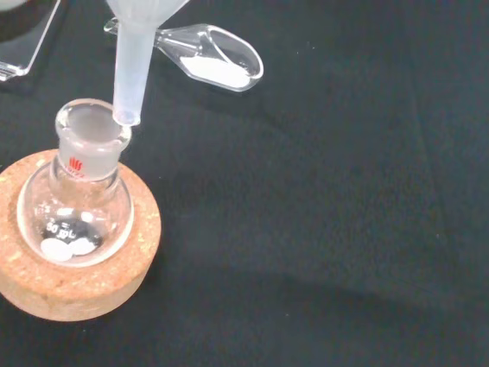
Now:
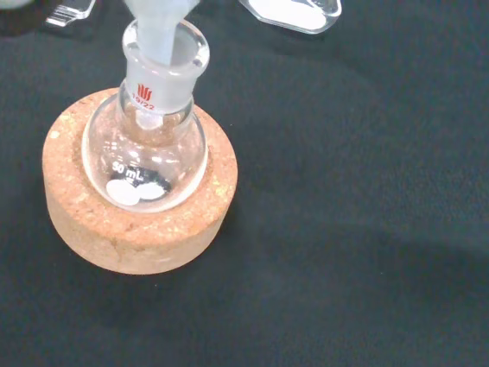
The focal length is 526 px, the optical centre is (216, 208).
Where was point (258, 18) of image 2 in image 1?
[189, 76]
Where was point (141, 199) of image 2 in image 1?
[73, 255]
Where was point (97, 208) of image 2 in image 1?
[29, 266]
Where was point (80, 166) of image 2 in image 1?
[15, 225]
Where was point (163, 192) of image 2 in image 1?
[94, 247]
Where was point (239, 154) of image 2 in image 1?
[167, 206]
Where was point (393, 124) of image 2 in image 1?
[305, 177]
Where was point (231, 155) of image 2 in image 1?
[156, 214]
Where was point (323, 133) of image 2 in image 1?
[243, 185]
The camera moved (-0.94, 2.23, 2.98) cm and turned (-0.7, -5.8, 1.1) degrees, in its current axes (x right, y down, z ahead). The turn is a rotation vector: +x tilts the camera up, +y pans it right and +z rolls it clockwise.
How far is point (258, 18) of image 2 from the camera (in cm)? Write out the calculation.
In image 1: (189, 76)
Lens distortion: small
With the camera's turn undone = (189, 76) rotated by (0.7, 5.8, -1.1) degrees = (240, 69)
Parallax in y = 69 - 18 = 51 px
Pixels from centre = 69 - 208 = -139 px
Depth = (focal length × move down - pixels from centre × move ahead) / parallax = (526 × 2.23 - (-139) × 2.98) / 51 = (1172.98 - (-414.22)) / 51 = 1587.2 / 51 = 31.1 cm
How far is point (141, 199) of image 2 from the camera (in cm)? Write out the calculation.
In image 1: (73, 255)
Lens distortion: small
With the camera's turn undone = (73, 255) rotated by (0.7, 5.8, -1.1) degrees = (130, 250)
Parallax in y = 250 - 199 = 51 px
Pixels from centre = 250 - 208 = 42 px
Depth = (focal length × move down - pixels from centre × move ahead) / parallax = (526 × 2.23 - 42 × 2.98) / 51 = (1172.98 - 125.16) / 51 = 1047.82 / 51 = 20.5 cm
